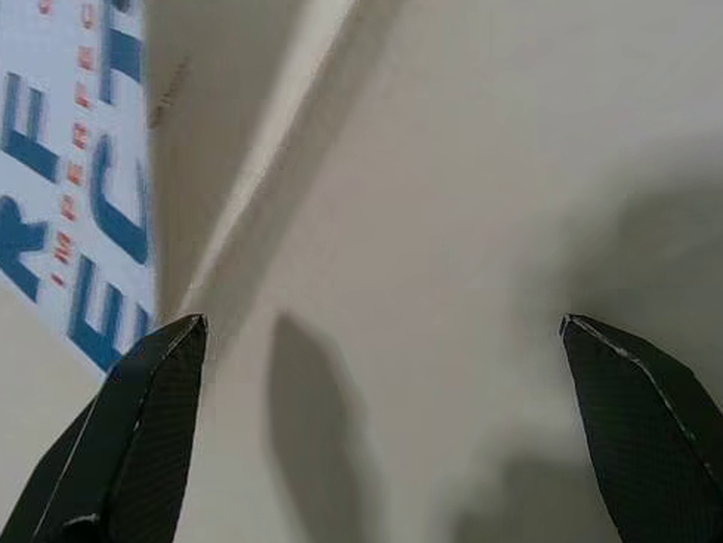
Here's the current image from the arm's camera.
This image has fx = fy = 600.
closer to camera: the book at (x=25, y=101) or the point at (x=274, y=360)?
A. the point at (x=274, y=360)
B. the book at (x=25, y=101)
A
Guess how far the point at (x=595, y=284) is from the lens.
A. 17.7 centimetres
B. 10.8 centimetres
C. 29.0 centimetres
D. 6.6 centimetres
B
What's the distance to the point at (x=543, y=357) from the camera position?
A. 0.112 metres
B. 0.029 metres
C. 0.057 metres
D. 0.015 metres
A
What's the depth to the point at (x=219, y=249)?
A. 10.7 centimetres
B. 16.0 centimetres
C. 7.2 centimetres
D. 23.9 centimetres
B
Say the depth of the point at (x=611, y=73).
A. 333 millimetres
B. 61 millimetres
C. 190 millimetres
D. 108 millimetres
D
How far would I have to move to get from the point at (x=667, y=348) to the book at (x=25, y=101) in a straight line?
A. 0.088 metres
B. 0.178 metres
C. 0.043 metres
B
